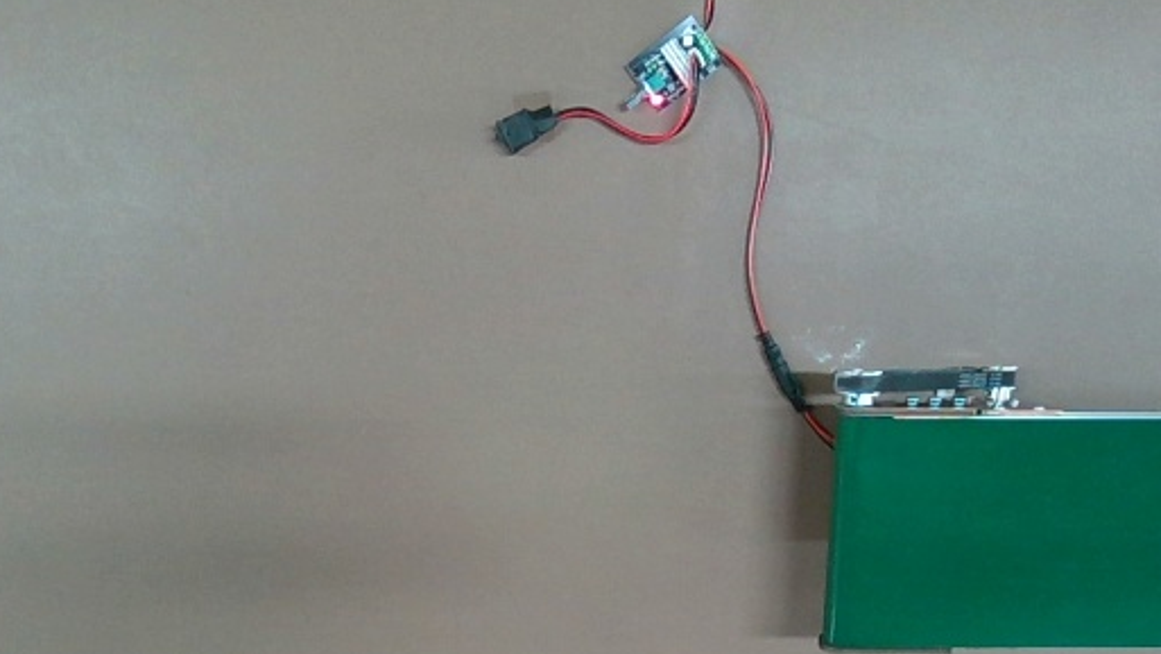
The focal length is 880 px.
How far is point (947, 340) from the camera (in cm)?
58.6
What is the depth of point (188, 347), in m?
0.59
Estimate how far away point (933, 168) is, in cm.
56.4
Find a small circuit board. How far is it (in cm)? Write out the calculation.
Location: (680, 59)
Edges: (634, 93), (709, 38)
Apparent size = √((709 − 634)² + (93 − 38)²) = 93 px
Physical size ≈ 5.5 cm
Depth = focal length × physical size ÷ apparent size = 880 × 5.5 ÷ 93 = 52.0 cm
